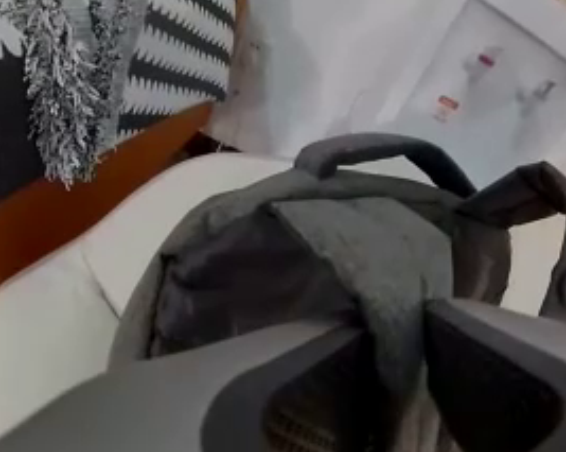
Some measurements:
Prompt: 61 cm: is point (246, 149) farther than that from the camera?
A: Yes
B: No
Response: A

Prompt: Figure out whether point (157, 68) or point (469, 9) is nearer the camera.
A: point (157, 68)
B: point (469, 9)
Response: B

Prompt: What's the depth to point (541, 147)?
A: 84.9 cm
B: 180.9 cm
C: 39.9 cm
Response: C

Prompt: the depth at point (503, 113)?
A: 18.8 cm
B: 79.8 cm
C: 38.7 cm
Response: C

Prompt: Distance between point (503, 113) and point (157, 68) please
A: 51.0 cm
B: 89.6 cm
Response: A

